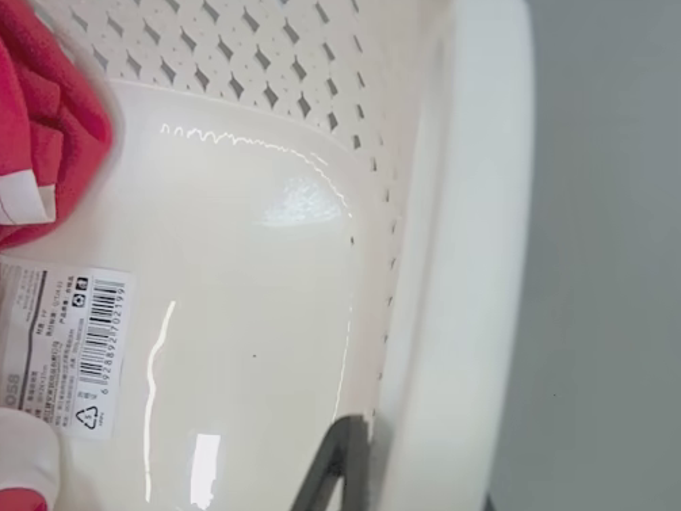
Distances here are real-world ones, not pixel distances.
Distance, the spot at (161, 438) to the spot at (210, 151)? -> 95 millimeters
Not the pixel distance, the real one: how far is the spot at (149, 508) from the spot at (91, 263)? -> 82 millimeters
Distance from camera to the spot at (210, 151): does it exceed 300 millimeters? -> nope
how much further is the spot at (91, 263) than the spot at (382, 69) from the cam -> 64 millimeters
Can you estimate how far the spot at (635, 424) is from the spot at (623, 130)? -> 98 millimeters
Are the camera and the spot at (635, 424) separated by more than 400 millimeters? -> nope
